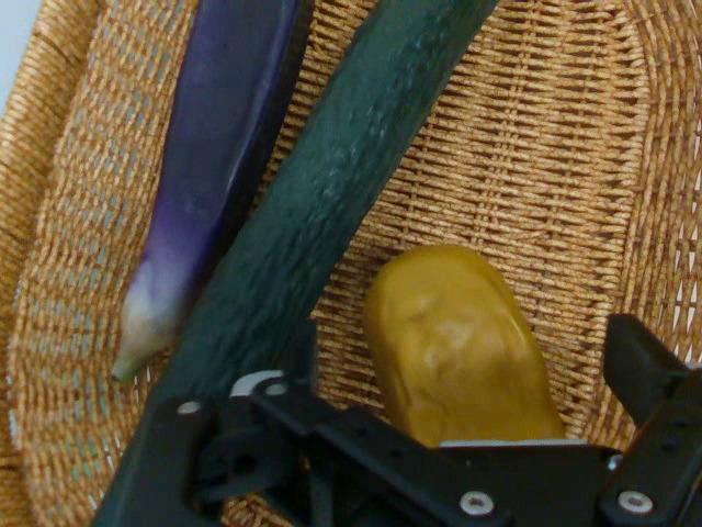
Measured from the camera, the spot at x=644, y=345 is 0.16 m away.
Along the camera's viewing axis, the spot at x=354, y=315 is 0.27 m out.
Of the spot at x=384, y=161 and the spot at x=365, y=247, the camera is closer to the spot at x=384, y=161.
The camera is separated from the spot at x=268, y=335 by 0.22 m.
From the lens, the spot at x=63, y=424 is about 0.24 m away.
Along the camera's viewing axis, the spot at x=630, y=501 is 0.09 m out.
